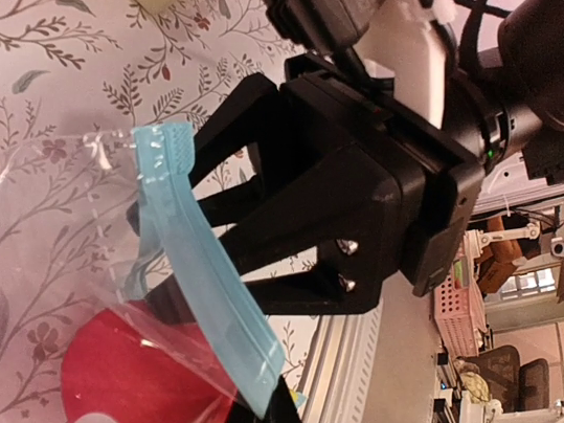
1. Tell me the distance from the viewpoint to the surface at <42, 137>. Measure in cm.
Approximately 13.9 cm.
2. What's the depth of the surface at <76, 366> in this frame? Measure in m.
Maybe 0.122 m.
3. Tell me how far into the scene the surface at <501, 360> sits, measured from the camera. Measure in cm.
146.0 cm or so.
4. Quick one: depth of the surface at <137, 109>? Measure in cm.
Maybe 19.3 cm.
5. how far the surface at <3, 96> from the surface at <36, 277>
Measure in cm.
Straight line: 8.5 cm.
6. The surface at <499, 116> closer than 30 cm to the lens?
yes
